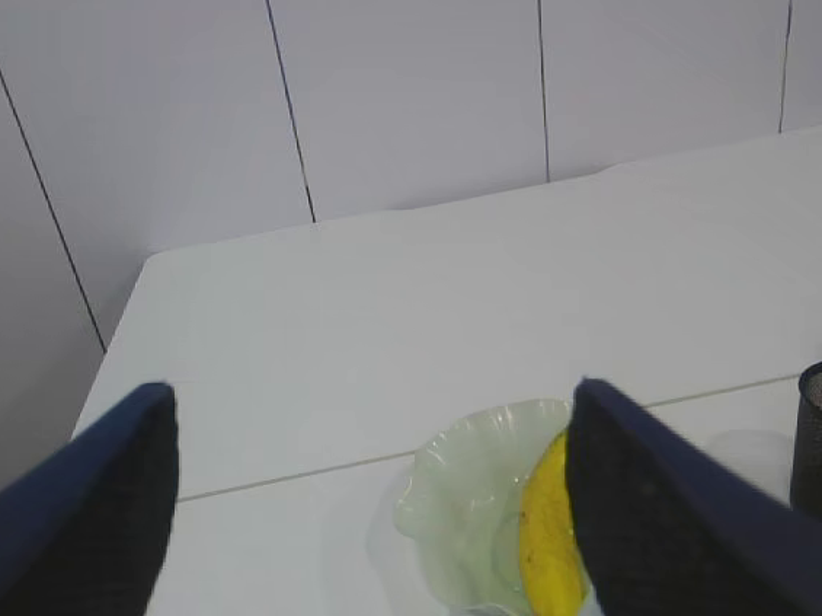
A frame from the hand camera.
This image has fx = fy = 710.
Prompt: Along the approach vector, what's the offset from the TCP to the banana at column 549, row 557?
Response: 0.261 meters more.

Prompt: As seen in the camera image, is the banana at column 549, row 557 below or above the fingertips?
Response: The banana at column 549, row 557 appears below the fingertips in the camera image.

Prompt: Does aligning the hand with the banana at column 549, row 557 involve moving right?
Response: Yes

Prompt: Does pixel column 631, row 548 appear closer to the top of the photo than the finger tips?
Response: No.

